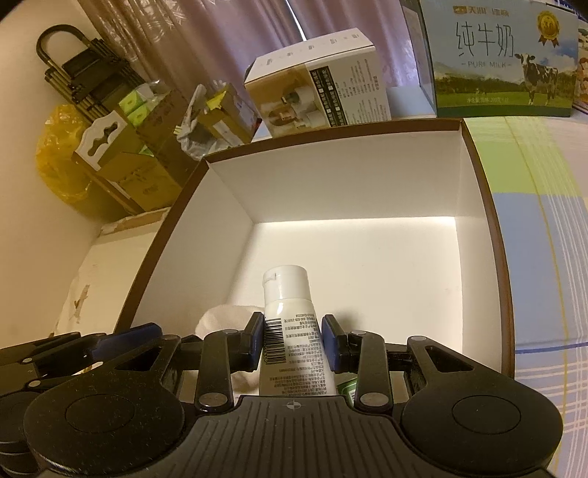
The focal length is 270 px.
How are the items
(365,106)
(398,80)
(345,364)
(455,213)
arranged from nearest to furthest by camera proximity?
(345,364) < (455,213) < (365,106) < (398,80)

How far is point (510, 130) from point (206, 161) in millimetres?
411

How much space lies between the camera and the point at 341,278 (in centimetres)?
26.3

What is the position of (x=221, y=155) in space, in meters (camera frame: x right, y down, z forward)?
(-0.074, -0.098, 0.258)

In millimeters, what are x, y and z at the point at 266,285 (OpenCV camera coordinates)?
(-15, 17, 147)

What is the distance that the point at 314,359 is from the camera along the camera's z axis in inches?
4.59

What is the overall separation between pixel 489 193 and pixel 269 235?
24.9 centimetres

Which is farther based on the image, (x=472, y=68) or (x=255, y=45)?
(x=255, y=45)

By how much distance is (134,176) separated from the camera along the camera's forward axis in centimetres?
89.0

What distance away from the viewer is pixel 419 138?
0.615 feet

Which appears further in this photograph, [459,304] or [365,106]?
[365,106]

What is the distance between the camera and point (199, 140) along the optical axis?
891 millimetres

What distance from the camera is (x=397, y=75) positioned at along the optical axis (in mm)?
1073

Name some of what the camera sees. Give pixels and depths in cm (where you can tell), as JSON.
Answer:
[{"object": "white squeeze bottle", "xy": [288, 324], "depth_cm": 12.8}, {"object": "box", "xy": [349, 191], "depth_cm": 26.0}, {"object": "cloth", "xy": [223, 316]}]

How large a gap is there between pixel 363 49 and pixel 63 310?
1.60 meters

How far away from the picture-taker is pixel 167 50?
3.591 ft

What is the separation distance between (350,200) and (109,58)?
6.012 ft

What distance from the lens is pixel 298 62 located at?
29.5 centimetres
